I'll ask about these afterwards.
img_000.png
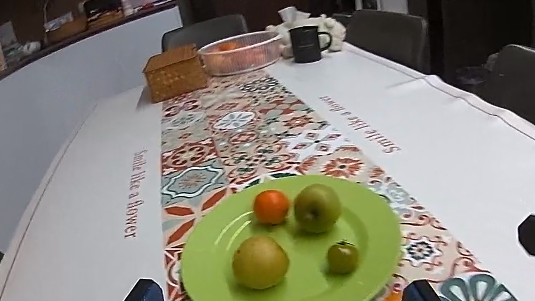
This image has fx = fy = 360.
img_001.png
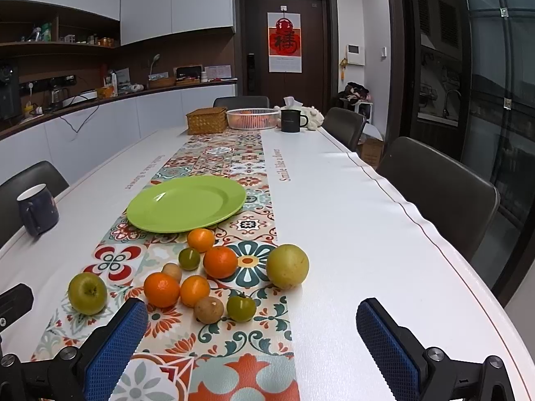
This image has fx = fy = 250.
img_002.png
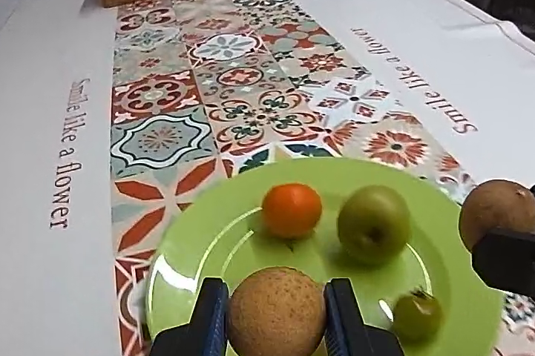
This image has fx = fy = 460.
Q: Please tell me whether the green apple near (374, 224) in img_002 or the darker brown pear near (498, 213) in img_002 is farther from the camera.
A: green apple
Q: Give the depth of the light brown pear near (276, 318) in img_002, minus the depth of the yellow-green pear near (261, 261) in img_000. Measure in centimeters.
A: -18.8
